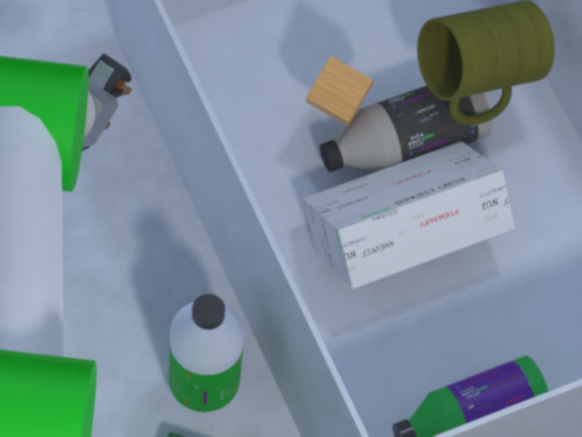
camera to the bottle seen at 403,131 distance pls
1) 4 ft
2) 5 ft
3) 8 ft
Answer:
3
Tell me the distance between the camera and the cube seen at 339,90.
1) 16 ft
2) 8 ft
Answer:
2
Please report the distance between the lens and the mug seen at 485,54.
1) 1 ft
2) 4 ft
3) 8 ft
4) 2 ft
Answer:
3
